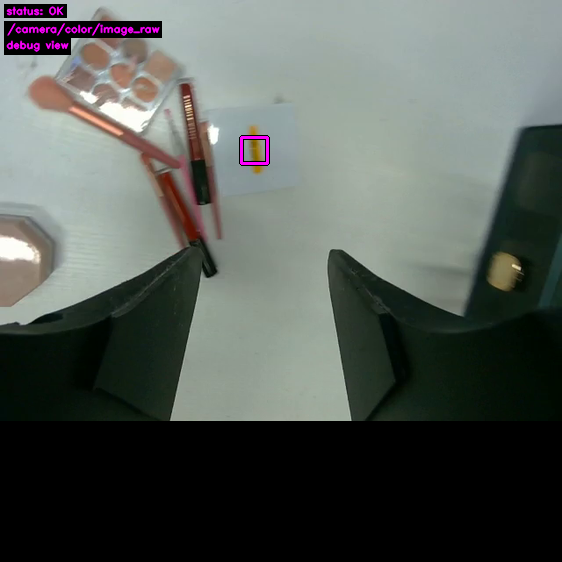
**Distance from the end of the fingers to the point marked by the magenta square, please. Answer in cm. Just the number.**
16.6

